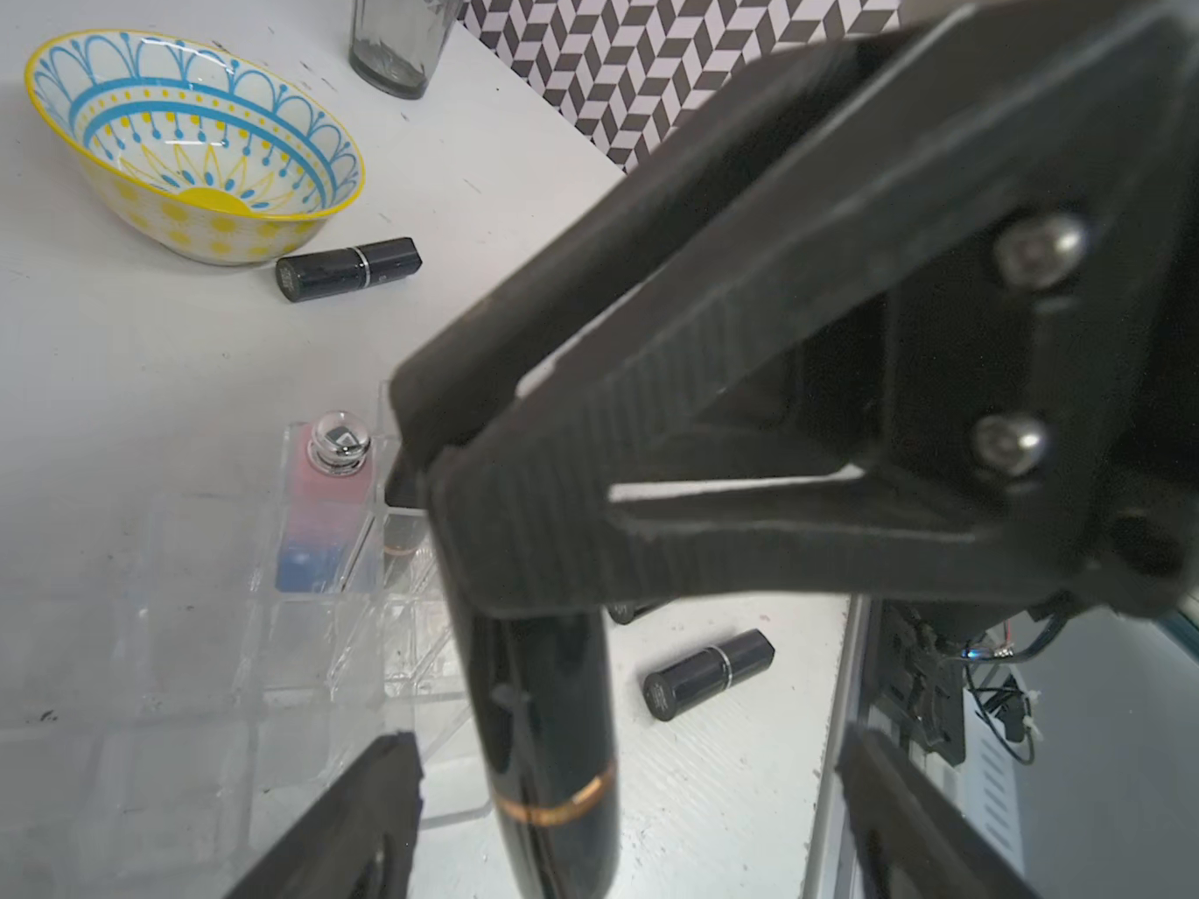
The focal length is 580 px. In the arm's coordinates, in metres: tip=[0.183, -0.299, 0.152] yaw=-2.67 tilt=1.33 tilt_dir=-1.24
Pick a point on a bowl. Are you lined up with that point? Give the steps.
Bowl: at (79, 86)
Spot straight below the gripper: (608, 746)
Offset right in the picture: about -0.208 m
Offset up in the picture: about 0.234 m
Picture right, in the arm's axes = (cos(yaw), sin(yaw)) = (cos(-2.67), sin(-2.67)) = (-0.891, -0.454)
Picture up, in the arm's axes = (-sin(yaw), cos(yaw)) = (0.454, -0.891)
Move = offset right * picture right + offset up * picture up = -0.208 * (-0.891, -0.454) + 0.234 * (0.454, -0.891) = (0.292, -0.114) m
Goal = tip + move = (0.183, -0.299) + (0.292, -0.114) = (0.475, -0.413) m
Distance to move = sqrt(0.292^2 + (-0.114)^2) = 0.313 m
Lined up (within 0.02 m)? 0.313 >= 0.02, so no
